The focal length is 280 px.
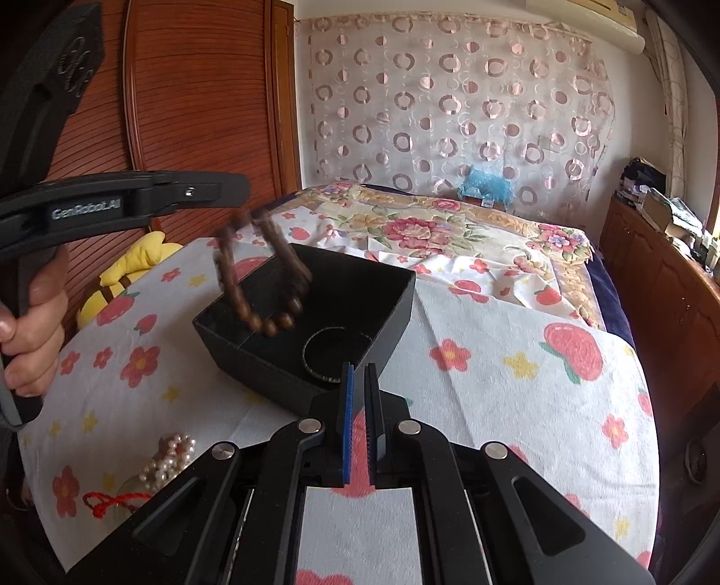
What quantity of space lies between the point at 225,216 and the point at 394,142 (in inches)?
54.09

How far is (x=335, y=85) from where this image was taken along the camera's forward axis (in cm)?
161.9

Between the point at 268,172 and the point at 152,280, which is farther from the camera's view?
the point at 268,172

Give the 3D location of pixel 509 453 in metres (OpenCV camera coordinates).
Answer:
(0.043, 0.042, 0.061)

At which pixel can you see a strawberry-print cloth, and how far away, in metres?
(518, 396), 0.185 metres

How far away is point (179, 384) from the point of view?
20.0cm

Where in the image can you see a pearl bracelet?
(169,461)

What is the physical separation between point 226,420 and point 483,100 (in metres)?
2.063

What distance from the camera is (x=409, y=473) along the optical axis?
2.63 inches

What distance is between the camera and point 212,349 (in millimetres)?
189

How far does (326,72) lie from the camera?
1.556 metres

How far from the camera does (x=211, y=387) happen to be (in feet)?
0.655

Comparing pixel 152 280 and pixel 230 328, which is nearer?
pixel 230 328

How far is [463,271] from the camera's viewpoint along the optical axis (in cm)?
80.5

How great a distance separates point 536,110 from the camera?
3.930ft

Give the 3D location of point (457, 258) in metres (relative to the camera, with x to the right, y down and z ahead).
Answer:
(0.320, -0.146, 0.847)

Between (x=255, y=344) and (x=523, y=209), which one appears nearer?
(x=255, y=344)

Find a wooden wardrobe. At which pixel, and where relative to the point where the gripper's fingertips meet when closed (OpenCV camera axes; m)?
[194,104], offset (-0.594, -0.755, 0.541)

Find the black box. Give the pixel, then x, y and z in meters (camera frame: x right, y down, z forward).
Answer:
(396, 311), at (0.026, 0.005, 0.189)

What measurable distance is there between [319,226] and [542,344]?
0.933 metres

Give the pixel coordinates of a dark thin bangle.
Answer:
(335, 356)

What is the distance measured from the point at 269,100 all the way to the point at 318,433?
1.391 metres
